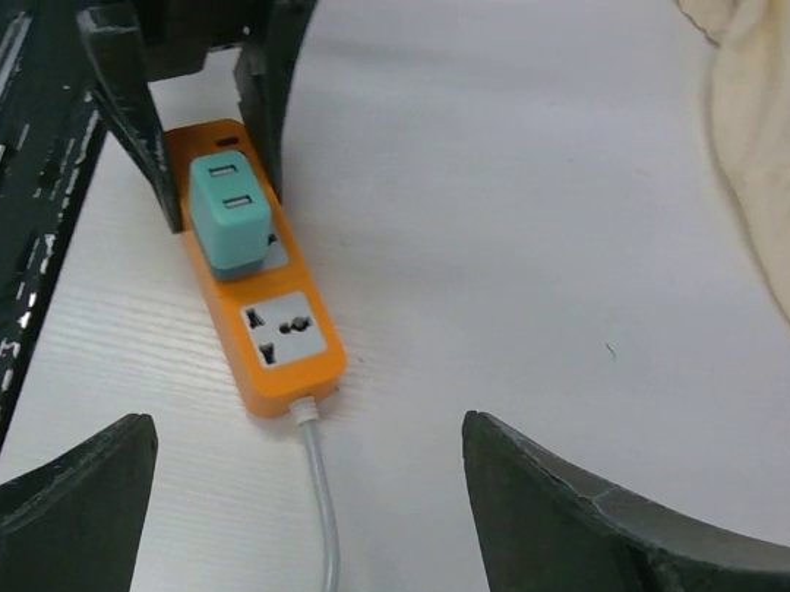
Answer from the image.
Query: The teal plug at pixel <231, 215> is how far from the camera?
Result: 26.7 cm, roughly.
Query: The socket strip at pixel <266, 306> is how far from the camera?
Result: 30.3 cm, roughly.
